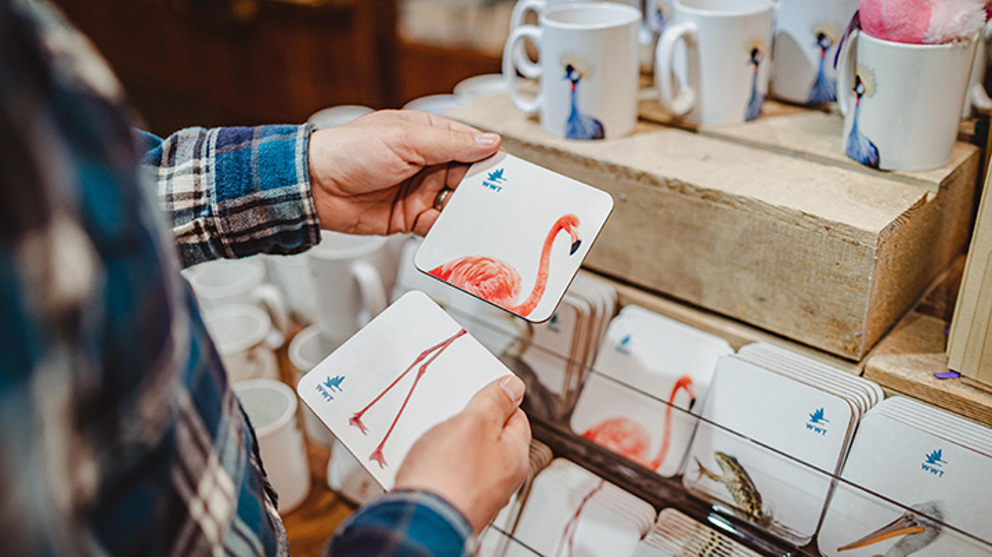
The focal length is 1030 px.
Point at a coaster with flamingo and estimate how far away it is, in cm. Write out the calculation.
Position in the image: (396, 383)
Endpoints: (332, 430), (465, 333)
Apparent size = sqrt((465 - 332)**2 + (430 - 333)**2) = 165 px
Actual size ~ 10.8 cm
Distance from the camera = focal length * actual size / apparent size = 1030 * 10.8 / 165 = 67.4 cm
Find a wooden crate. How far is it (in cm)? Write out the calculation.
Position in the image: (761, 221)
Endpoints: (450, 114), (948, 259)
Apparent size = sqrt((948 - 450)**2 + (259 - 114)**2) = 519 px
Actual size ~ 38.0 cm
Distance from the camera = focal length * actual size / apparent size = 1030 * 38.0 / 519 = 75.4 cm
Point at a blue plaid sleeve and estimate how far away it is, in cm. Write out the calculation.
Position in the image: (235, 190)
Endpoints: (144, 166), (313, 203)
Apparent size = sqrt((313 - 144)**2 + (203 - 166)**2) = 173 px
Actual size ~ 12.2 cm
Distance from the camera = focal length * actual size / apparent size = 1030 * 12.2 / 173 = 72.6 cm
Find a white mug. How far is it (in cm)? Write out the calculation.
Position in the image: (901, 100)
Endpoints: (877, 167), (922, 44)
Apparent size = sqrt((922 - 877)**2 + (167 - 44)**2) = 131 px
Actual size ~ 9.0 cm
Distance from the camera = focal length * actual size / apparent size = 1030 * 9.0 / 131 = 70.8 cm
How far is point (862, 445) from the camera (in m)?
0.671
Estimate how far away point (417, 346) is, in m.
0.691
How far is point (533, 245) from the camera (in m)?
0.705
